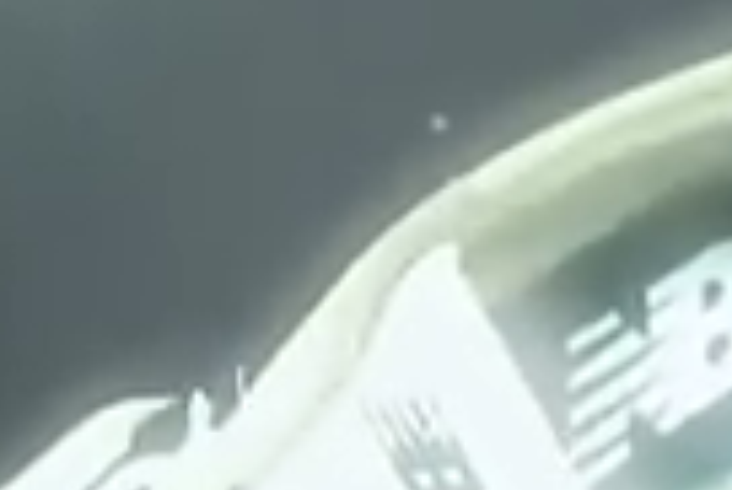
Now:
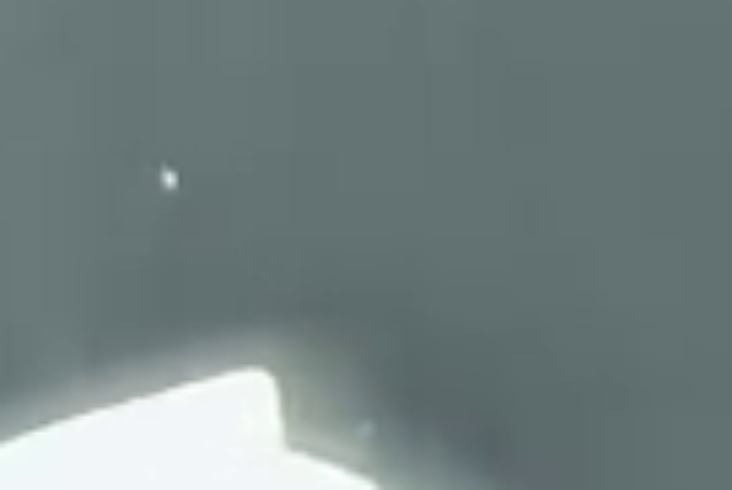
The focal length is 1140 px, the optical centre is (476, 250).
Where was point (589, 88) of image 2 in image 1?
out of view
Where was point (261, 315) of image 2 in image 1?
hidden
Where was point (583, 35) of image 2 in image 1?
out of view
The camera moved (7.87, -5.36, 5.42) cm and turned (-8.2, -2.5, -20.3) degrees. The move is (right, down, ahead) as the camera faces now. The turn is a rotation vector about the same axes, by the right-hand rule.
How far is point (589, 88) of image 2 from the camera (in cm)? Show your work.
In image 1: out of view, so can't triangulate
Depth ≈ 22.7 cm
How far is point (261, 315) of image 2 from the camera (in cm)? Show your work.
In image 1: hidden, so can't triangulate
Depth ≈ 21.8 cm
